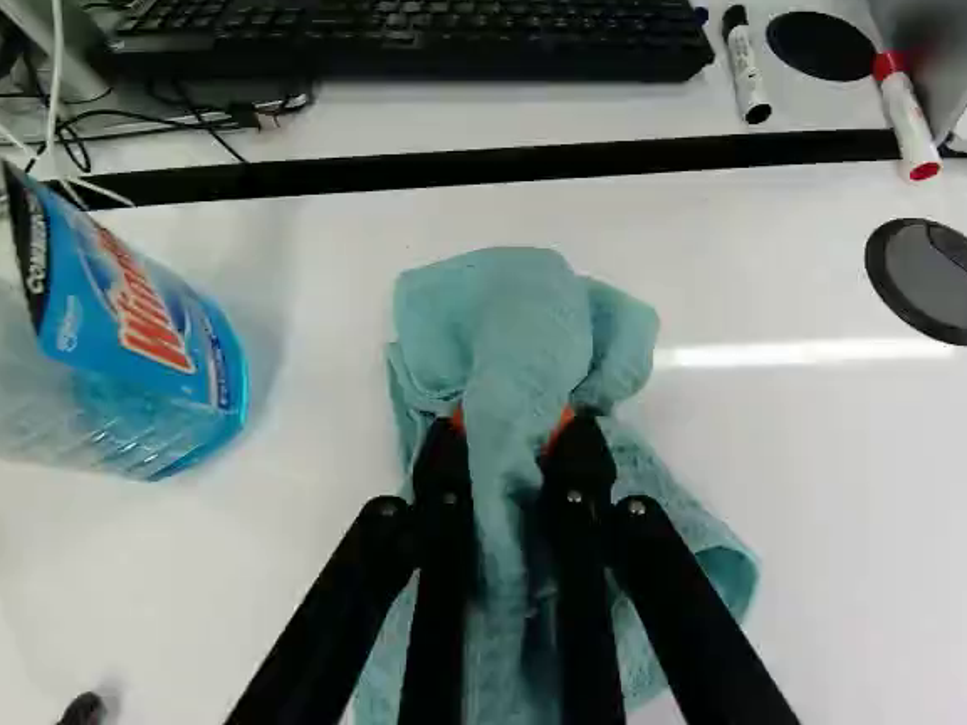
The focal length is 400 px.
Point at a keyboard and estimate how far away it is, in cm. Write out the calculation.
Location: (301, 24)
Edge pixels: (118, 22), (701, 28)
Size in the image = √((701 − 118)² + (28 − 22)²) = 583 px
True size ≈ 42.5 cm
Distance = focal length × true size ÷ size in the image = 400 × 42.5 ÷ 583 = 29.2 cm
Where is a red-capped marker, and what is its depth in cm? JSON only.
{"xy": [905, 116], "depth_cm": 27.4}
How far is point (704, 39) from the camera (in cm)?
29.1
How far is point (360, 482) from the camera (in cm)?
19.9
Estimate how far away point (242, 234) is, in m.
0.259
